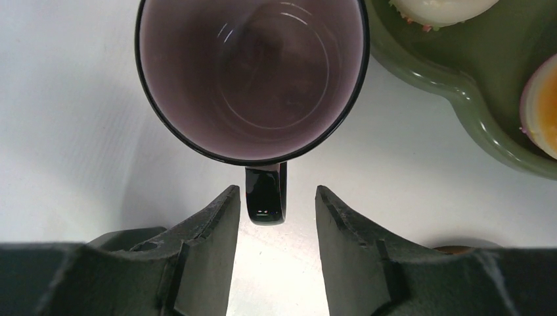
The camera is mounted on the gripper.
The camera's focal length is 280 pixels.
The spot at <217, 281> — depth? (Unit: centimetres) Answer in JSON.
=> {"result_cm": 9.2}
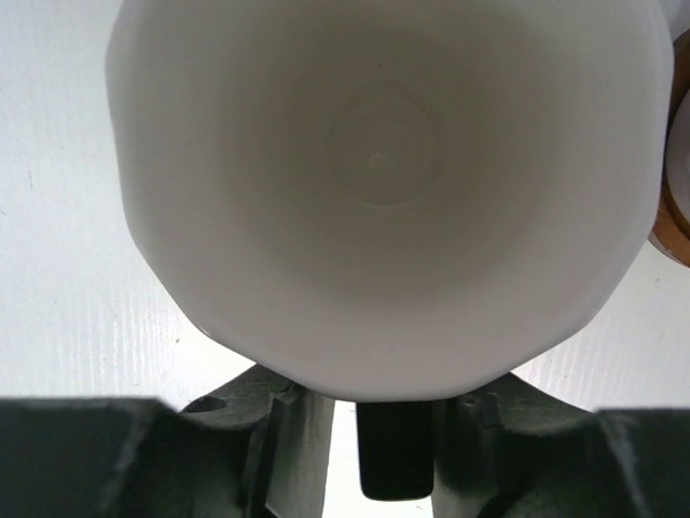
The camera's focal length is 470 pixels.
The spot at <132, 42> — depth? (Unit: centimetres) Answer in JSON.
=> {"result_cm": 7.1}
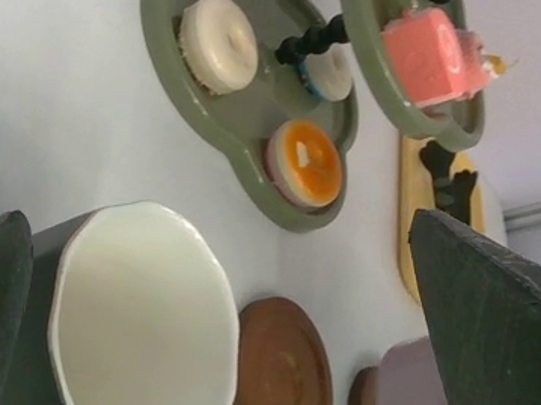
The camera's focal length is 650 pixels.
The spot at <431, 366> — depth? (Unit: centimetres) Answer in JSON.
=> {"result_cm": 36.0}
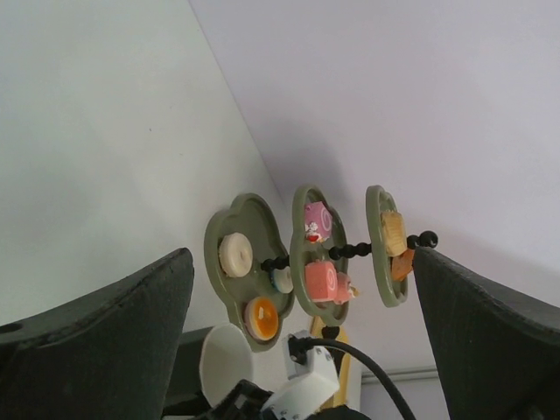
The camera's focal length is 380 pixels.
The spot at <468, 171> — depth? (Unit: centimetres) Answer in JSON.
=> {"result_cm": 73.1}
